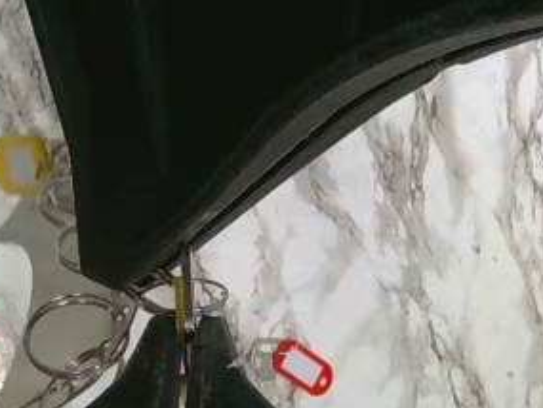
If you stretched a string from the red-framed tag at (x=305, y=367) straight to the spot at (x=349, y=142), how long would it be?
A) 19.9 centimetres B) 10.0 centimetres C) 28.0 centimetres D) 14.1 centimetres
D) 14.1 centimetres
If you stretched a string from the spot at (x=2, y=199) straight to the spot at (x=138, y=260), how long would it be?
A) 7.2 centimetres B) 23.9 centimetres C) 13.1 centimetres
B) 23.9 centimetres
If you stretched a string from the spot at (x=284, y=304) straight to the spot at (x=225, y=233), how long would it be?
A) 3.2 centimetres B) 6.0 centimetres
B) 6.0 centimetres
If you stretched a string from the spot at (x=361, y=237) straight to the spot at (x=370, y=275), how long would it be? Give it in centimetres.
2.6 centimetres
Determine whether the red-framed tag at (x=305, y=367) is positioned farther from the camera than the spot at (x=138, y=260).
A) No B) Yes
B) Yes
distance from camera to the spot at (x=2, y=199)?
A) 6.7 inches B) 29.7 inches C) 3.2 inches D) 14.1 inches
D) 14.1 inches
